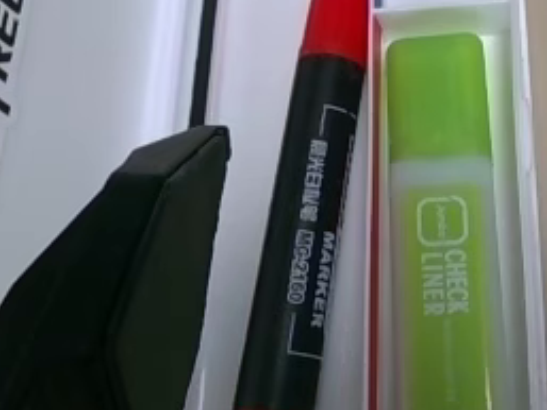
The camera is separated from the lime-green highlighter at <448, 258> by 191 mm.
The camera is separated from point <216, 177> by 119 mm.
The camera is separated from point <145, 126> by 222 mm.
